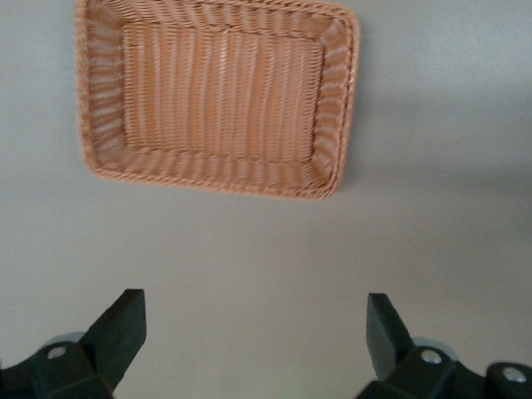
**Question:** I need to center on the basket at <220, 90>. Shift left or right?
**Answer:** Left.

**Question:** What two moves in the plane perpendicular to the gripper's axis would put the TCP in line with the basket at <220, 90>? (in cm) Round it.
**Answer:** 7 centimeters to the left / 14 centimeters up.

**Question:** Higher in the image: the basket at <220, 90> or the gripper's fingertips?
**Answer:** The basket at <220, 90>.

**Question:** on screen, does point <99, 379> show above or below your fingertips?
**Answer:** Below.

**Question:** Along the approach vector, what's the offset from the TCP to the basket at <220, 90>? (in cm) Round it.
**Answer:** 38 centimeters.

